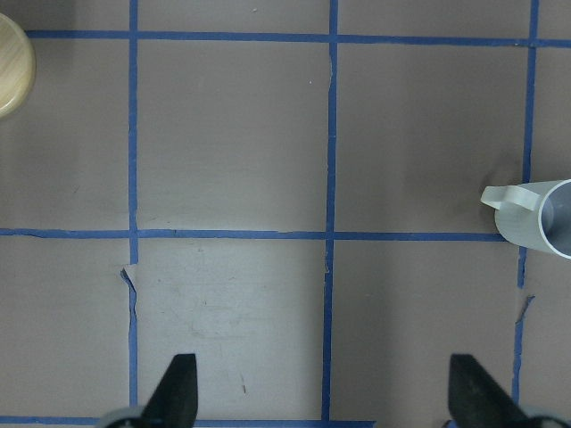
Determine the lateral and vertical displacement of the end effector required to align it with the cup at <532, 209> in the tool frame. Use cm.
right: 23.4 centimetres, up: 3.3 centimetres
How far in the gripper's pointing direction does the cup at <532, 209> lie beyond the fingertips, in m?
0.268 metres
